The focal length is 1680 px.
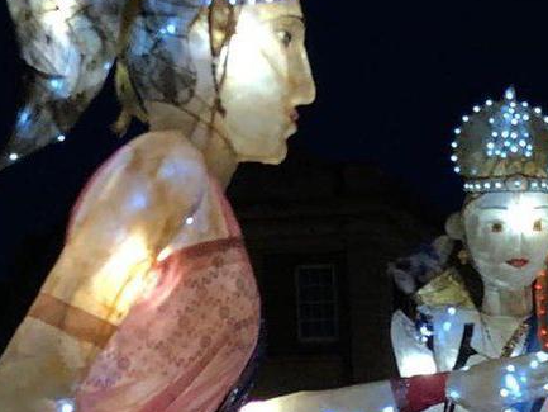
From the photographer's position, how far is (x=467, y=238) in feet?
22.4

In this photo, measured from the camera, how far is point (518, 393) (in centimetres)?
415

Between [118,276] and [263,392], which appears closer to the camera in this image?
[118,276]

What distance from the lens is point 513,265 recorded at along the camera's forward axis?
6696 millimetres

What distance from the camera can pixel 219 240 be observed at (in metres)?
4.06

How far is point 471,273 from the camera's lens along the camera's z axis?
7.08 meters

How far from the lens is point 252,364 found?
163 inches

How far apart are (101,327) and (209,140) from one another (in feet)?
2.34

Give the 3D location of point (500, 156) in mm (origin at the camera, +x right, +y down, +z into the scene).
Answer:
(913, -199, 6739)

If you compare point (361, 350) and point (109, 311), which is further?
point (361, 350)

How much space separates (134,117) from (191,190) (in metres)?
0.55

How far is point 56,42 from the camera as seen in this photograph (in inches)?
160

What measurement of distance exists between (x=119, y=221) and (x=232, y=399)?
0.58 metres

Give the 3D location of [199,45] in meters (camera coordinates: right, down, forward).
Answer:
(-0.18, -0.40, 4.17)

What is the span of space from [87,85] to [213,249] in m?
0.51

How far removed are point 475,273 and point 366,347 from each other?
19.7 meters

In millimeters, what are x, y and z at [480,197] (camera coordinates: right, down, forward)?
(836, -36, 6774)

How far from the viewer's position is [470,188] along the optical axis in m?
6.81

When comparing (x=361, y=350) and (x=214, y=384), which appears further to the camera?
(x=361, y=350)

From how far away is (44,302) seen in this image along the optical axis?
367cm

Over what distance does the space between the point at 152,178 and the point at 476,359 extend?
10.5 feet
